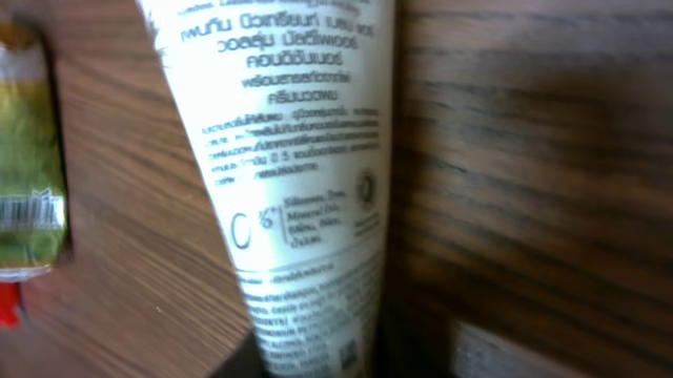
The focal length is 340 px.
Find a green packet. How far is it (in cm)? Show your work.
Pixel: (34, 225)
Edge pixels: (33, 34), (33, 276)
Apparent size = 276 - 34 = 242 px
Real size: about 13.4 cm
Distance = focal length * real size / apparent size = 340 * 13.4 / 242 = 18.8 cm
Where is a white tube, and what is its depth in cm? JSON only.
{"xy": [279, 63], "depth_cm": 6.7}
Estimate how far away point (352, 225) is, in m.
0.074
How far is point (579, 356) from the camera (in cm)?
8.2
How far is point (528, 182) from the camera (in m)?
0.081
